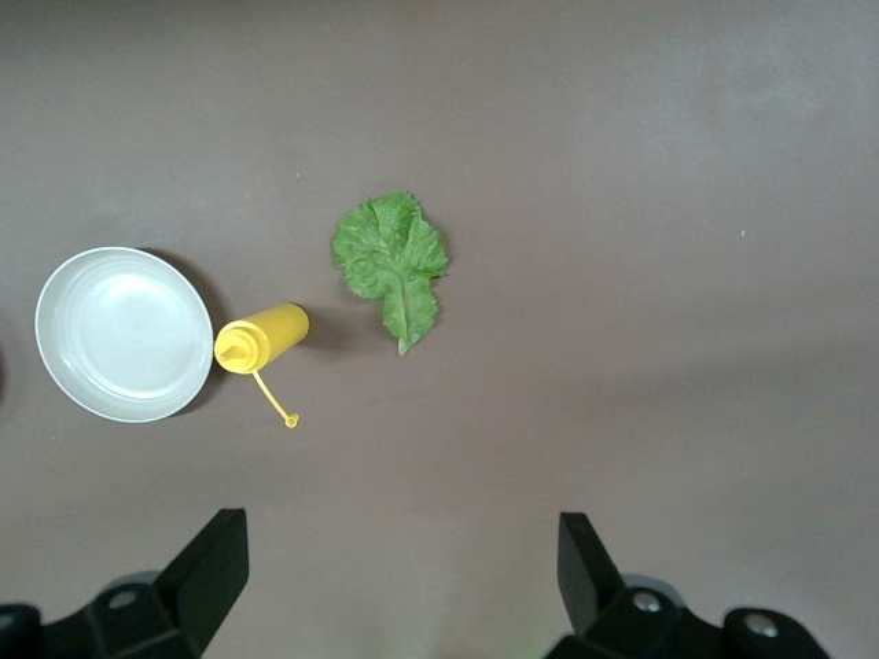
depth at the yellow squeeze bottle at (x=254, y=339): 47 cm.
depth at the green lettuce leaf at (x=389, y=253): 57 cm.
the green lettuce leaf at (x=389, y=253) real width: 11 cm.
